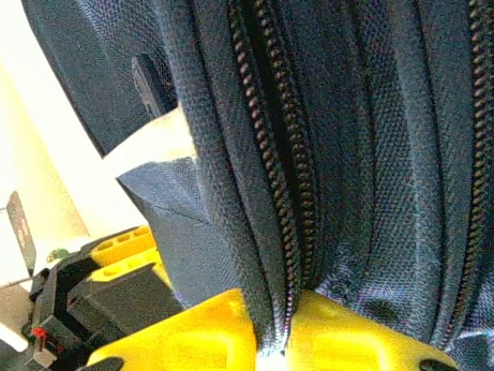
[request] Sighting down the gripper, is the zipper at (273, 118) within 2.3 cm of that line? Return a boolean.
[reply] false
